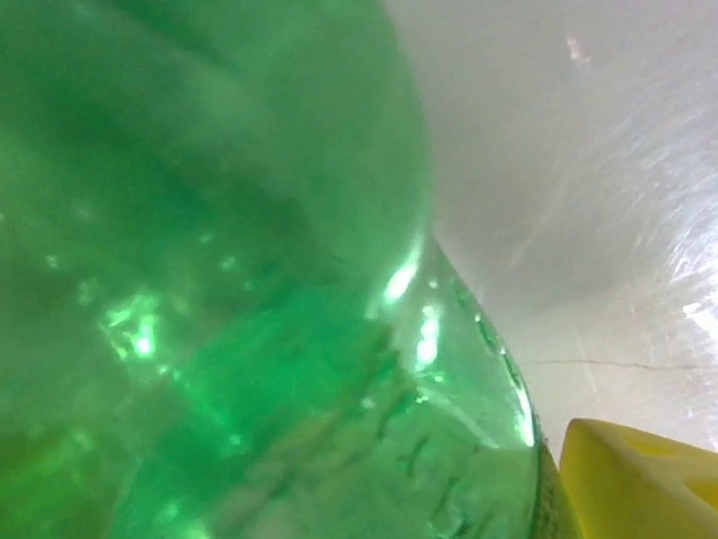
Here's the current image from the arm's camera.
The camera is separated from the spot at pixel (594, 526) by 0.09 m.
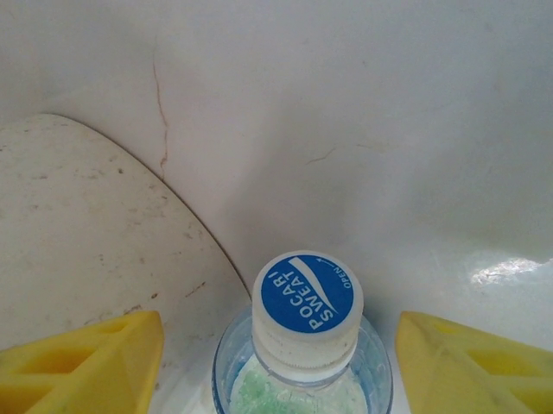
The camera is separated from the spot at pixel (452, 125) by 0.08 m.
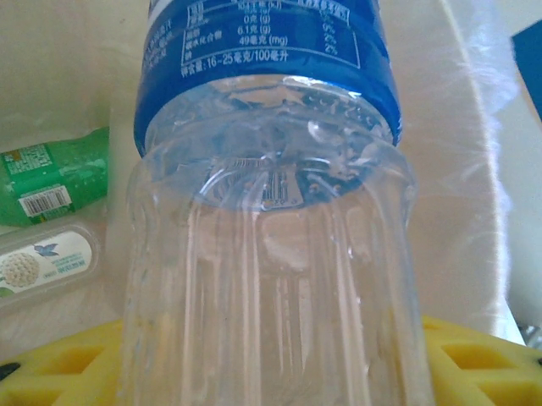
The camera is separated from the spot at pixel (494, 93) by 0.54 m.
